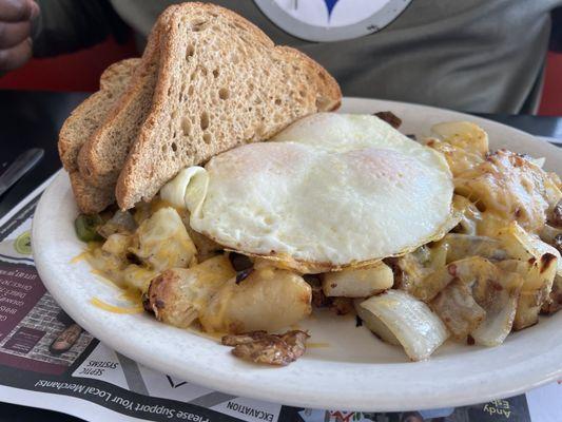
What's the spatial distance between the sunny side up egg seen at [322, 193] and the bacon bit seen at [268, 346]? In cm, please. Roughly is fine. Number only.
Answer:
8
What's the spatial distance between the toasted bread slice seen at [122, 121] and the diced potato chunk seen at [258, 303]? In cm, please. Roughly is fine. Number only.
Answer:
12
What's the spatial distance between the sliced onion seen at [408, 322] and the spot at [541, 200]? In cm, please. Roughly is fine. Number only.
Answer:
11
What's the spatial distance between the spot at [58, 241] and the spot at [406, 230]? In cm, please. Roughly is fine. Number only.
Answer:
16
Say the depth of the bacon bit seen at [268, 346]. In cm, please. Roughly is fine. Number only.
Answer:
33
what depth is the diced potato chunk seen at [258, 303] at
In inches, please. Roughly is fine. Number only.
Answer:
14
